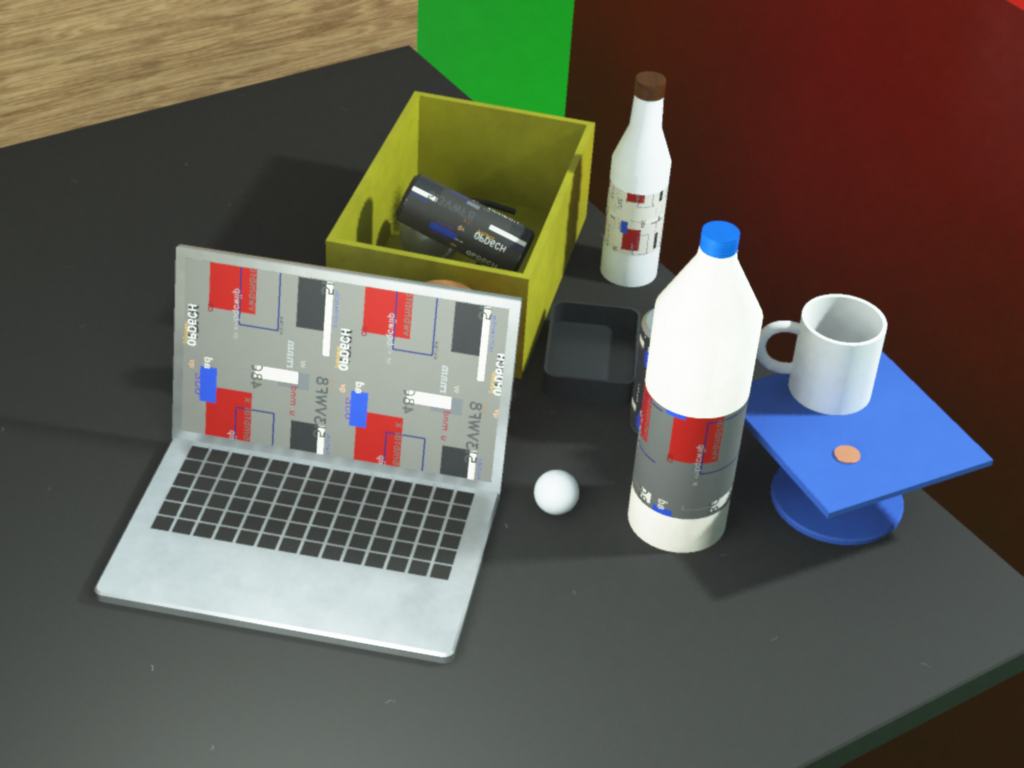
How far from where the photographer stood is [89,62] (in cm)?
202.9

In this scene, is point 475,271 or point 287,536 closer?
point 287,536

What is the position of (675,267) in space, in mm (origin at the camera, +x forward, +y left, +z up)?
(2393, -218, 156)

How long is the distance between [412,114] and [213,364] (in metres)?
0.446

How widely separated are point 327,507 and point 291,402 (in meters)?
0.102

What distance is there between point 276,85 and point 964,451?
1.003 m

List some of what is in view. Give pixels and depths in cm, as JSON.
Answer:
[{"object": "mug", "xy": [828, 362], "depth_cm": 155.9}, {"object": "laptop", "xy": [324, 455], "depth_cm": 162.3}]

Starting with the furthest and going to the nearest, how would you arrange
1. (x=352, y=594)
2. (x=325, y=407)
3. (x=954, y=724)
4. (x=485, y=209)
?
(x=954, y=724), (x=485, y=209), (x=325, y=407), (x=352, y=594)

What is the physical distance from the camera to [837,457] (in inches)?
60.80

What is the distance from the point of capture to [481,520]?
5.180ft

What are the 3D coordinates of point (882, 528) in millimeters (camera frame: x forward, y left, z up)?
(1605, -332, -129)

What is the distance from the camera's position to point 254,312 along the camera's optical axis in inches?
62.05

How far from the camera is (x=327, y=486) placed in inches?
63.02

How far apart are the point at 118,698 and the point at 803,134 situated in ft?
3.515

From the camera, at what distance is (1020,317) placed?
1866 mm

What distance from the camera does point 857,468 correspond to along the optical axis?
1538mm

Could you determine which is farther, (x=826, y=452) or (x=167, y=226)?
(x=167, y=226)

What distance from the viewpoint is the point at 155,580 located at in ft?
4.923
